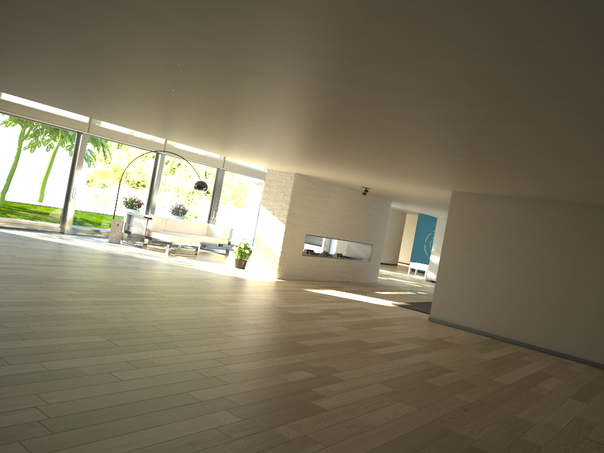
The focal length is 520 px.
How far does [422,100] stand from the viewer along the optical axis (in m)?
3.13

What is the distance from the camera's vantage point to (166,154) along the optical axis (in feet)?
39.5

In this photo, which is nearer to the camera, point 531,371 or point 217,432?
point 217,432

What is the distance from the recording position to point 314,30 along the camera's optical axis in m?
2.31

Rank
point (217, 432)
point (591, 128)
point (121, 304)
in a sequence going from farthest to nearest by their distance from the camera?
point (121, 304) > point (591, 128) > point (217, 432)

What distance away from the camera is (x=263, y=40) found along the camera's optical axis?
256cm

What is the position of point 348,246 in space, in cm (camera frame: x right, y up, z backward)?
(110, -64, -1240)

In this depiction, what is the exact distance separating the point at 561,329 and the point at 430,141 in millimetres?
3827

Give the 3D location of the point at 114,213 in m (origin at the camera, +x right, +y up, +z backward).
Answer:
(-3.80, 0.13, -10.59)

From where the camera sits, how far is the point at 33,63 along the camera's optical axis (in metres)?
4.11

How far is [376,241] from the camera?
12088mm

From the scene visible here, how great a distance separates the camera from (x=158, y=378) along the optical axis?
3.23 metres

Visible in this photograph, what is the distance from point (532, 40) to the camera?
79.1 inches

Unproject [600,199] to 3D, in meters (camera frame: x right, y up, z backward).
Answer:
(3.36, 0.23, -5.89)

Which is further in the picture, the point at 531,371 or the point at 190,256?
the point at 190,256

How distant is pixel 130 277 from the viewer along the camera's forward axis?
6.78 meters

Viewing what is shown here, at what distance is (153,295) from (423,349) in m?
3.02

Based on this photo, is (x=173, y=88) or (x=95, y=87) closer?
(x=173, y=88)

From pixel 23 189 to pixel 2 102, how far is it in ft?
5.42

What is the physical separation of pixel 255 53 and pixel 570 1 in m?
1.61

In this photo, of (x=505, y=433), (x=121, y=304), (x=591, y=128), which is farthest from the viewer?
(x=121, y=304)

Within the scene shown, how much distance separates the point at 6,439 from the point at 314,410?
1653mm

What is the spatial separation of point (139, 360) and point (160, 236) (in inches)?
279
